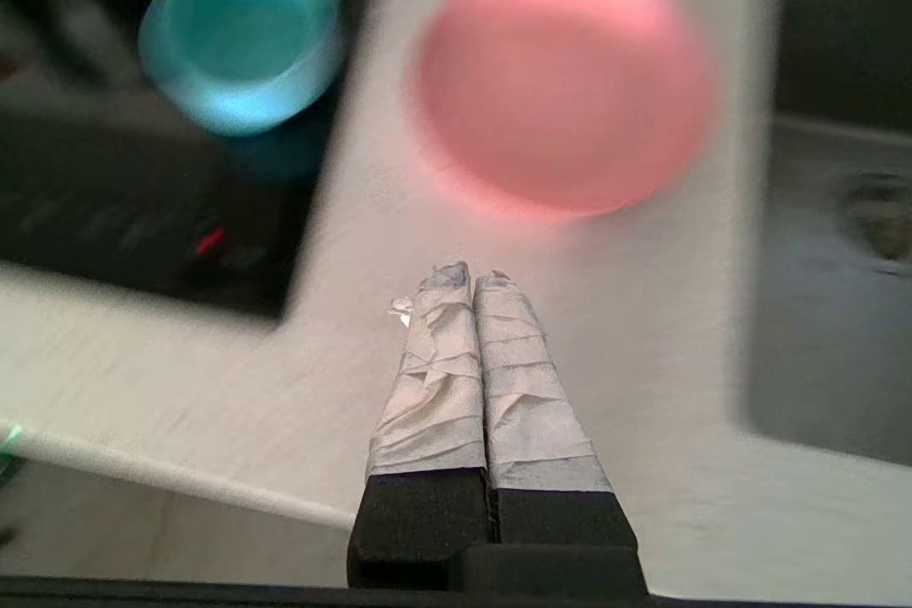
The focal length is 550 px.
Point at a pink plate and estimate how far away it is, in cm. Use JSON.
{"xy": [564, 83], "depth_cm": 40.8}
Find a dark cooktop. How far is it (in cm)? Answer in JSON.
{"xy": [64, 178], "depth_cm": 37.3}
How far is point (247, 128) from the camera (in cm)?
38.5
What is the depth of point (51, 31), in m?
0.407
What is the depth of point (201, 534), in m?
1.147
